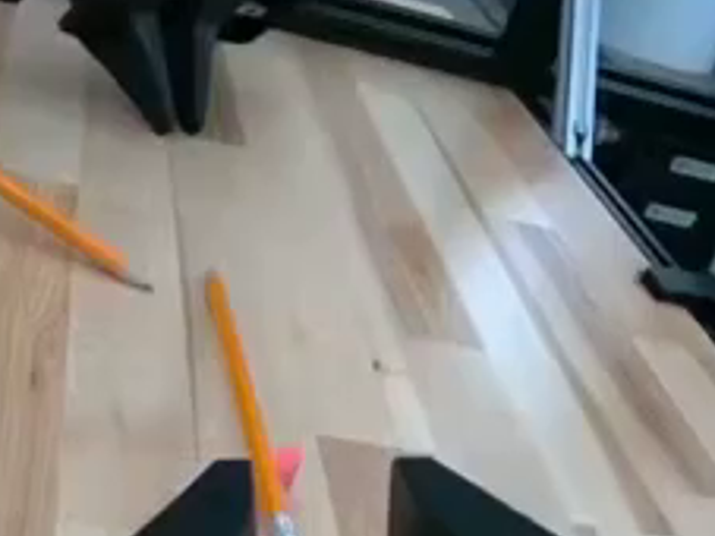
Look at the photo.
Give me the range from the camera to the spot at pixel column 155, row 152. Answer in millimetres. Roughly 499 mm from the viewpoint.
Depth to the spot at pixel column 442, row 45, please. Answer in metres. The camera is 0.779 m from the spot at pixel column 442, row 45.
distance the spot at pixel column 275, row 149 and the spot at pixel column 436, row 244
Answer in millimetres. I get 104 mm.
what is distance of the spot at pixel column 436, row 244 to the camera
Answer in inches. I'd estimate 20.5 in.
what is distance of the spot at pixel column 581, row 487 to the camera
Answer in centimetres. I'd estimate 38.4 cm.
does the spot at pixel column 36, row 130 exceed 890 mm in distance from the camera no
